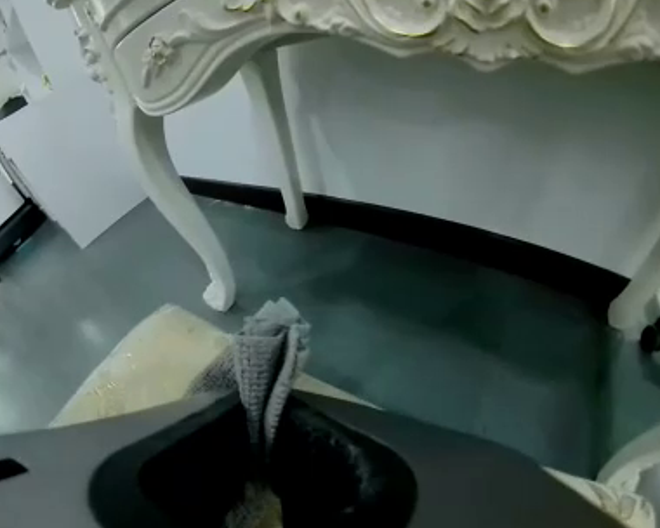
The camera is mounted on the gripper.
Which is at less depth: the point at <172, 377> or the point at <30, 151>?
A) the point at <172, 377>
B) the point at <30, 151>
A
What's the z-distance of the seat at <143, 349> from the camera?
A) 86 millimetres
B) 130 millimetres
B
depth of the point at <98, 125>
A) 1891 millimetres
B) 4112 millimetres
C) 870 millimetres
C
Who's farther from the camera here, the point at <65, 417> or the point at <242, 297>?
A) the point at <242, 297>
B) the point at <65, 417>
A
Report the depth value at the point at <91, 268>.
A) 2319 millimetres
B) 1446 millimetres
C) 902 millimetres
C
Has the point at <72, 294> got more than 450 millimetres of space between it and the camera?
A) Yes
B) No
A
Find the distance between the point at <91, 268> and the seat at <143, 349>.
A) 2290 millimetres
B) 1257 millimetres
B
